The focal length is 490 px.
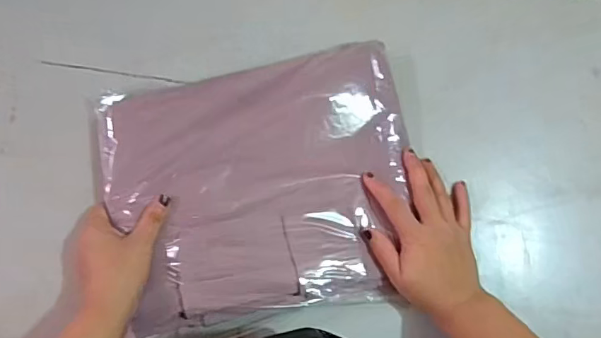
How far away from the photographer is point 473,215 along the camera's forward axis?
51.8 centimetres

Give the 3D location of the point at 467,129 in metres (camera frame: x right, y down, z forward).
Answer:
(0.173, -0.041, 0.538)

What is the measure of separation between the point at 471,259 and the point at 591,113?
0.212 meters

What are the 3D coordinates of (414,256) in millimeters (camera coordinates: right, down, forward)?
(107, 83, 471)

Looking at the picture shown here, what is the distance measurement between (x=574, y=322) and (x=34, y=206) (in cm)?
56.4

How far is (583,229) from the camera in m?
0.532

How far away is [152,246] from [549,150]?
420 millimetres

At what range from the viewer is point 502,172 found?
533 mm

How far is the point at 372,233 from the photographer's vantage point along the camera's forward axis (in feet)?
1.594

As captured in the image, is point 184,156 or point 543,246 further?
point 543,246

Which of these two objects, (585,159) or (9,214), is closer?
(9,214)

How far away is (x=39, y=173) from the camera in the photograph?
1.643 feet

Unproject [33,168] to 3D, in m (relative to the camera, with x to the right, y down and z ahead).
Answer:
(-0.283, 0.000, 0.501)

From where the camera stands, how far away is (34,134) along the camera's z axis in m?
0.504

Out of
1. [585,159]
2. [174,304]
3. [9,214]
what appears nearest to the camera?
[174,304]

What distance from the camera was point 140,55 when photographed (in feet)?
1.764

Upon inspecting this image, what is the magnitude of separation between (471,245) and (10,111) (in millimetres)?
499

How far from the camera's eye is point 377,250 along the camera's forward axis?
1.576 ft

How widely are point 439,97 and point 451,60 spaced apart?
4.3cm

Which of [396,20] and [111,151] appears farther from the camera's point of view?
[396,20]

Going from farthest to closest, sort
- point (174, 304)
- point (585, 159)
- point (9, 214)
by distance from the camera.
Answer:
1. point (585, 159)
2. point (9, 214)
3. point (174, 304)

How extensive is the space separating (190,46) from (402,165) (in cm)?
26.1

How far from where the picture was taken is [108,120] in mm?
483
